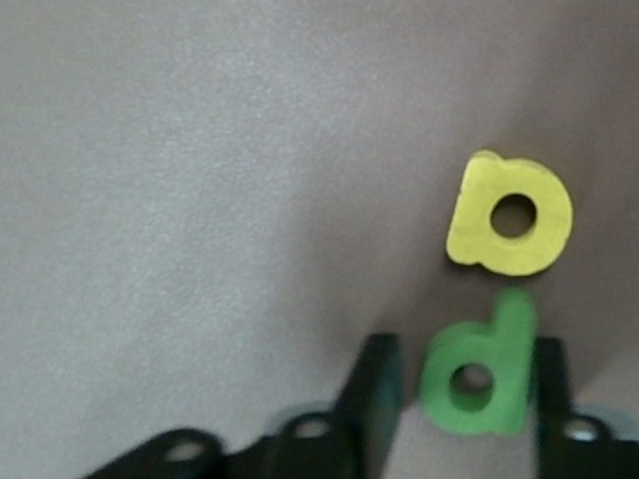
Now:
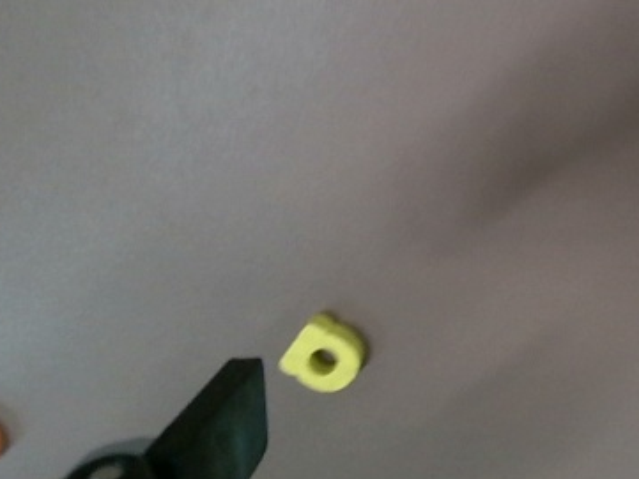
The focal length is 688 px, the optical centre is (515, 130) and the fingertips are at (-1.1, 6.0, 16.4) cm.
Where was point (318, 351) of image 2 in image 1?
[503, 202]
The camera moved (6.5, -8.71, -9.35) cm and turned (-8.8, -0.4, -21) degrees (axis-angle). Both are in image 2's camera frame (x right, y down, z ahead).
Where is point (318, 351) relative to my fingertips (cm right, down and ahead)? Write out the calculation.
In image 1: (503, 202)
Lens distortion: small
Corrected for the turn = (503, 202) rotated by (8.8, 0.4, 21) degrees = (502, 90)
Parallax in y = 90 - 351 = -261 px
Pixels from centre = 90 - 130 = -40 px
Depth = (focal length * move down - pixels from centre * move ahead) / parallax = (688 * (-8.71) - (-40) * (-9.35)) / (-261) = (-5992.48 - 374) / (-261) = -6366.48 / (-261) = 24.4 cm
Right of the camera = (x - centre x) * depth / focal length = (318 - 515) * 24.4 / 688 = -7.0 cm
Down from the camera = (y - centre y) * depth / focal length = (351 - 130) * 24.4 / 688 = 7.8 cm
From the fingertips = (right, down, depth) - fingertips = (-7.0, 7.8, 24.4) - (-1.1, 6.0, 16.4) = (-5.9, 1.8, 8.0) cm
Is that point where the fingertips would close? no
